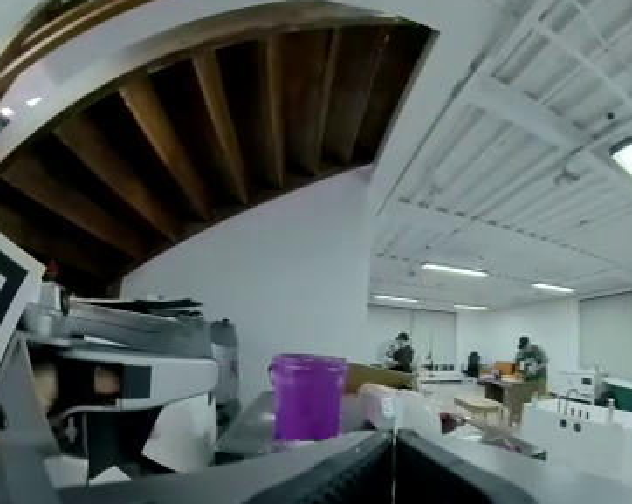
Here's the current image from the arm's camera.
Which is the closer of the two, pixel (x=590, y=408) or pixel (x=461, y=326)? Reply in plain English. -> That's pixel (x=590, y=408).
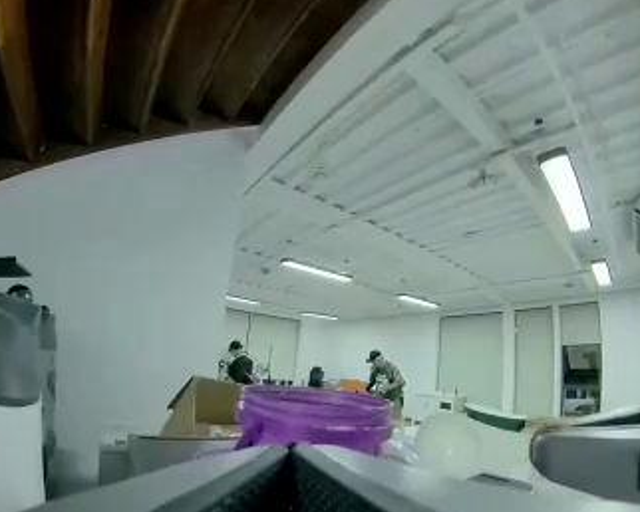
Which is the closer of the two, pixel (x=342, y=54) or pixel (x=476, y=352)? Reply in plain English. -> That's pixel (x=342, y=54).
